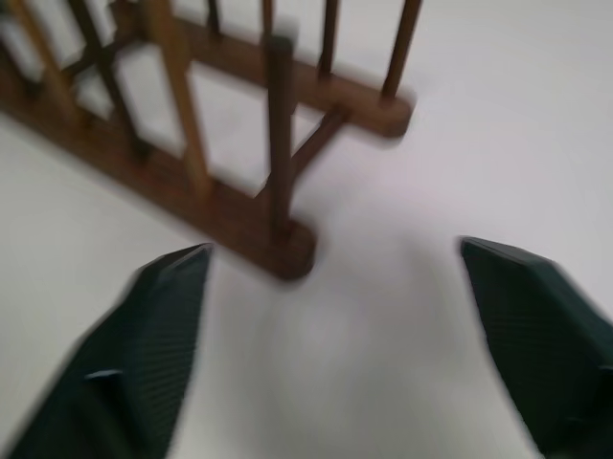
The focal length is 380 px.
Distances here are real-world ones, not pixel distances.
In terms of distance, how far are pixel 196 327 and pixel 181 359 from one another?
1.2cm

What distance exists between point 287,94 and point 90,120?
128 mm

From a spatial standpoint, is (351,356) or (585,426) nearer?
(585,426)

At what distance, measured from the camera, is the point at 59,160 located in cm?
18.9

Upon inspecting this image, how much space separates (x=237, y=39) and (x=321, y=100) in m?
0.07

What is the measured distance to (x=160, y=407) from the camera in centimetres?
6.9

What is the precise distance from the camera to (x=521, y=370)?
0.08 meters

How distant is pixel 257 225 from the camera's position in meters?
0.15

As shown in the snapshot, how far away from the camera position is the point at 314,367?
132 mm

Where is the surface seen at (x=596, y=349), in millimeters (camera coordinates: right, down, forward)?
(47, 19, 59)

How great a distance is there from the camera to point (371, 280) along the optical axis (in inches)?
6.01

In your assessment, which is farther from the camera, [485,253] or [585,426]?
[485,253]

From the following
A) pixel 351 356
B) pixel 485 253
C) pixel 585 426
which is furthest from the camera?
pixel 351 356

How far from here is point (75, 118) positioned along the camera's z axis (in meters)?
0.17

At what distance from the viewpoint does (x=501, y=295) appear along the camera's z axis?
82mm

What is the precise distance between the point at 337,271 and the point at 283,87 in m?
0.09

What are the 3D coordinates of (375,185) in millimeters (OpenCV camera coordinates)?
(36, -21, 182)

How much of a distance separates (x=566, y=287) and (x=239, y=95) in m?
0.20

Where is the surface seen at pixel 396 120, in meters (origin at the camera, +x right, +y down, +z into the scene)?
(0.048, -0.054, 0.188)

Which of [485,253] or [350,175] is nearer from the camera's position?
[485,253]

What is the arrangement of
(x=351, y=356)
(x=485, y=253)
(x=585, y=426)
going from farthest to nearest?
(x=351, y=356) > (x=485, y=253) > (x=585, y=426)

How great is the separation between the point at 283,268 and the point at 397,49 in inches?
4.36

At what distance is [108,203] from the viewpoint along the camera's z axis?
0.17 m
